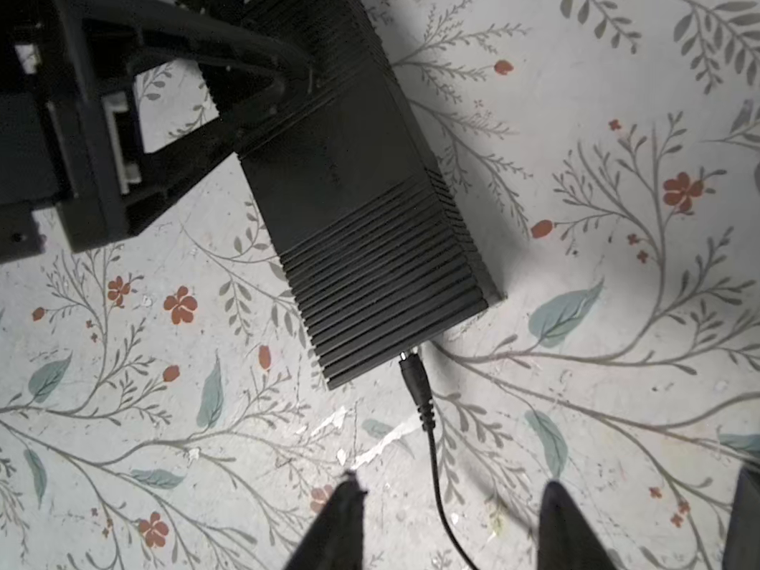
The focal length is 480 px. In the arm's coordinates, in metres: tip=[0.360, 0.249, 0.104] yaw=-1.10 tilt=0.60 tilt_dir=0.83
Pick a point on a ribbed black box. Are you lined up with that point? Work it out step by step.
Ribbed black box: at (386, 274)
Where the gripper would land if it went straight down: (503, 395)
Gap right in the image ≈ -0.036 m
Gap up in the image ≈ 0.043 m
Image right, in the arm's axes = (cos(yaw), sin(yaw)) = (cos(-1.10), sin(-1.10)) = (0.454, -0.891)
Image up, in the arm's axes = (-sin(yaw), cos(yaw)) = (0.891, 0.454)
Move = gap right × image right + gap up × image up = -0.036 × (0.454, -0.891) + 0.043 × (0.891, 0.454) = (0.022, 0.052) m
Goal = tip + move = (0.360, 0.249) + (0.022, 0.052) = (0.382, 0.301) m
Length of the move = √(0.022² + 0.052²) = 0.056 m
Lined up (within 0.02 m)? 0.056 ≥ 0.02, so no
